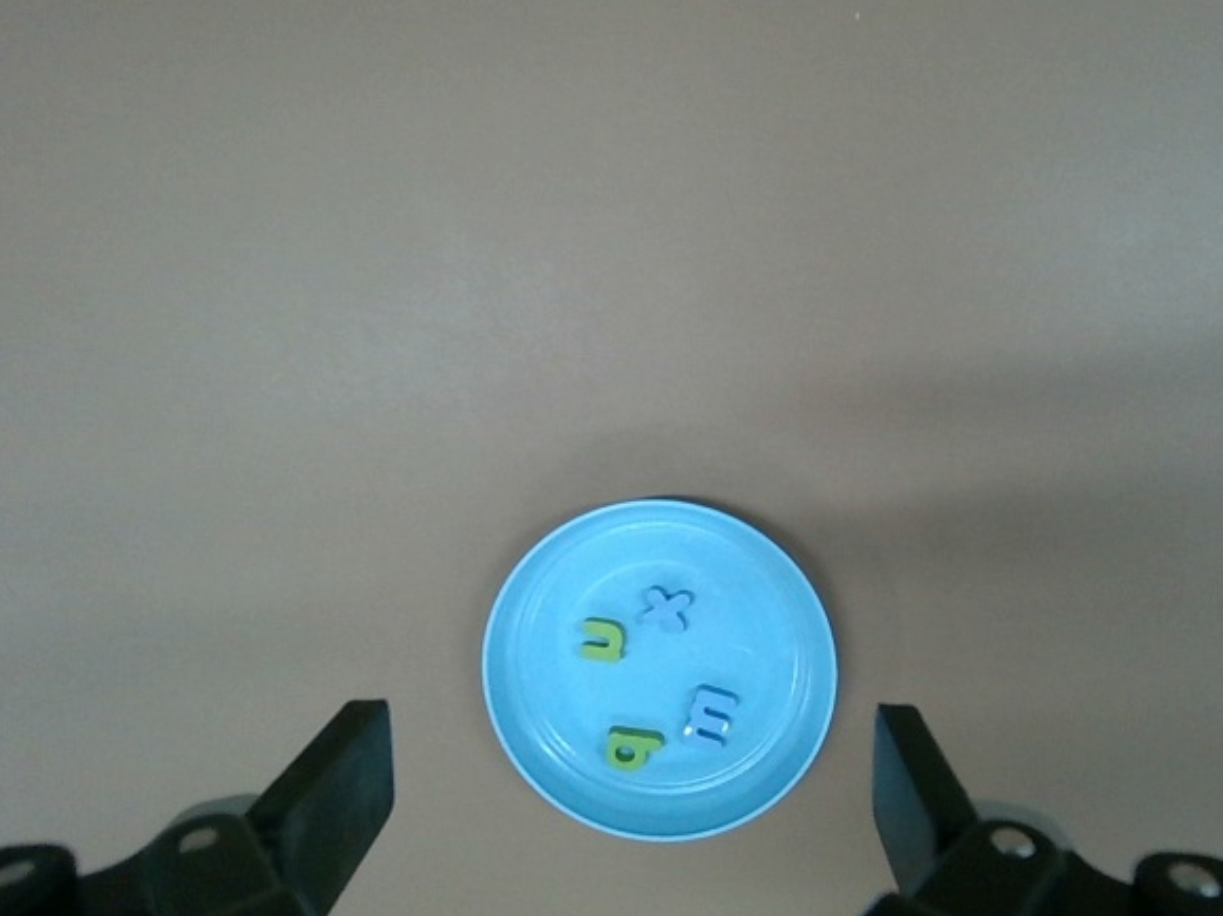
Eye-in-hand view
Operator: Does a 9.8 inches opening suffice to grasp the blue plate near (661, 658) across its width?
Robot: Yes.
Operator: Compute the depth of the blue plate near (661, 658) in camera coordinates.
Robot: Around 47.9 centimeters.
